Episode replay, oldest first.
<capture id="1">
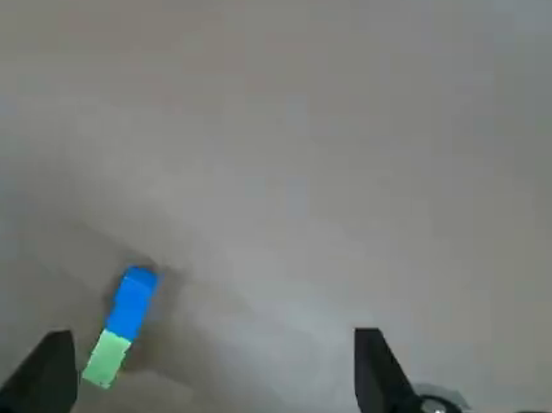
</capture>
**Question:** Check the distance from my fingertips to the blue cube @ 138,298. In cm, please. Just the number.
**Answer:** 16.3

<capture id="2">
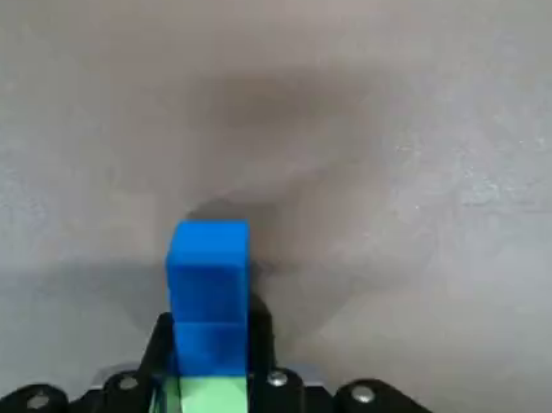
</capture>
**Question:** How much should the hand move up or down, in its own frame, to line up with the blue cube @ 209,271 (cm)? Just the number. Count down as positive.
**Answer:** -3.1

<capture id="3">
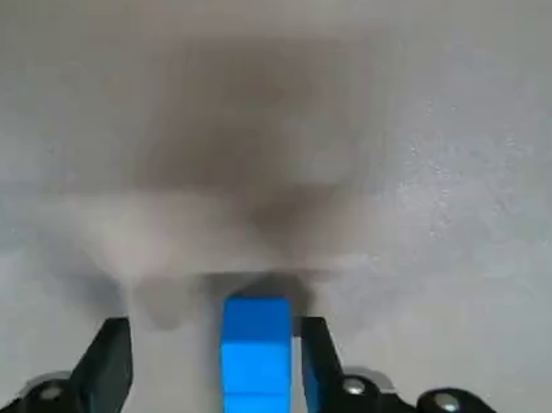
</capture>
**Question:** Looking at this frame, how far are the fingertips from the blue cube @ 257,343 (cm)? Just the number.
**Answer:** 2.8

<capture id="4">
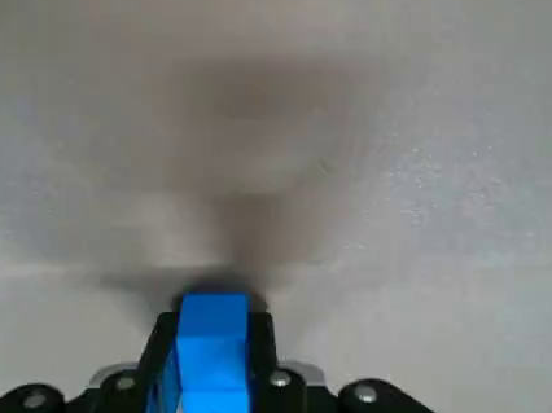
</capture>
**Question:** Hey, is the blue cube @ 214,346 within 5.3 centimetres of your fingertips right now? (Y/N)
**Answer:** Y

